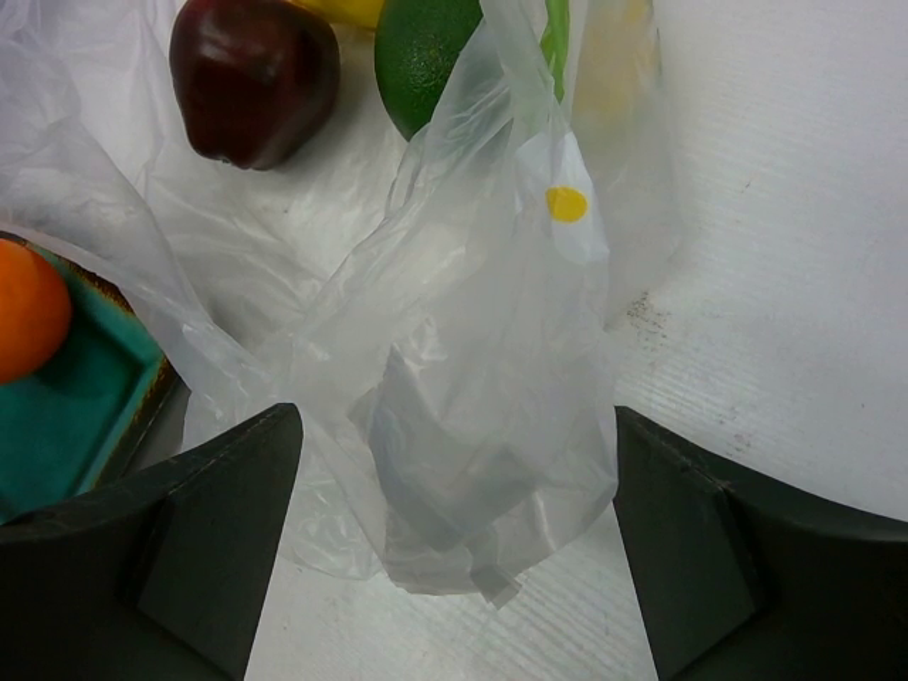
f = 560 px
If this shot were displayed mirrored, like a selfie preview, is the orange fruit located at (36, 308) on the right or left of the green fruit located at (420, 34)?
right
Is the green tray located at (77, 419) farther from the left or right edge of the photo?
right
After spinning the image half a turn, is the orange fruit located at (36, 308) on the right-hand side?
yes
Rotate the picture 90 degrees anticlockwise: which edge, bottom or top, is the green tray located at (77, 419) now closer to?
bottom
